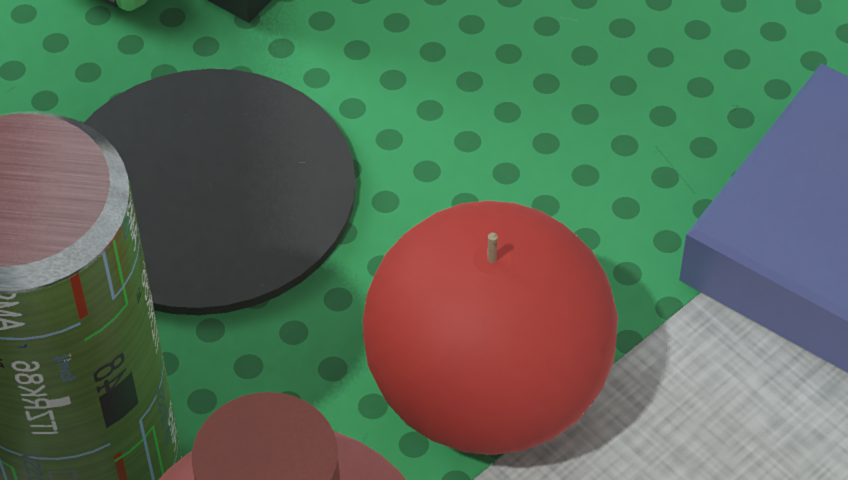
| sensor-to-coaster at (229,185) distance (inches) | 26.0 |
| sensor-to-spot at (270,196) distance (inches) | 25.9 |
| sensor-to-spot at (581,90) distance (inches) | 27.0 |
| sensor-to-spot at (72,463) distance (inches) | 21.5 |
